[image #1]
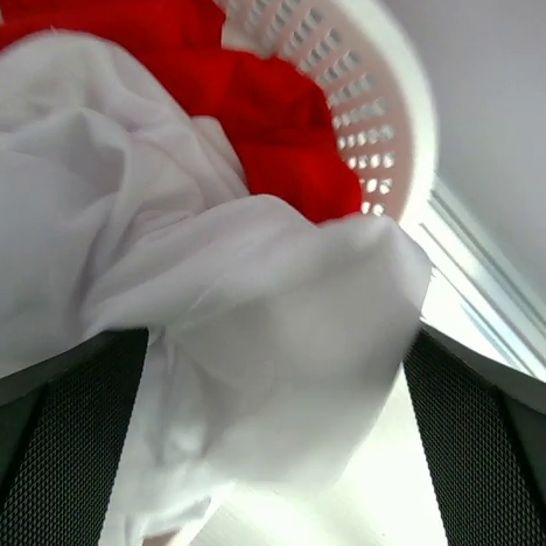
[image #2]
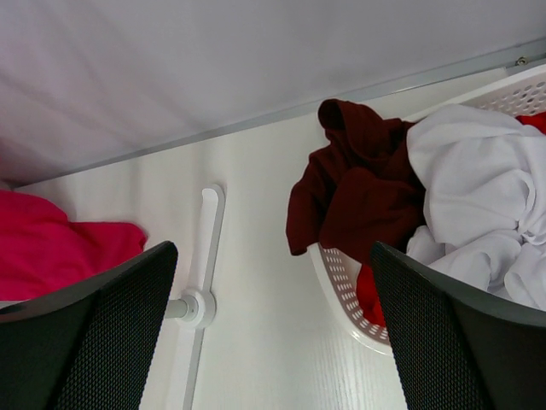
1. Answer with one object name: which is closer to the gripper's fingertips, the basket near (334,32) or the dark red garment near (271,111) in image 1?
the dark red garment
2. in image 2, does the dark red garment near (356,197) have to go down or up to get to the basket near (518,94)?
up
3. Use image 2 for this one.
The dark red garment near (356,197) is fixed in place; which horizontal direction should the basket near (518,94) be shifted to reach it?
left
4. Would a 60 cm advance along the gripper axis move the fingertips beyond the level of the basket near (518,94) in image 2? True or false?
true
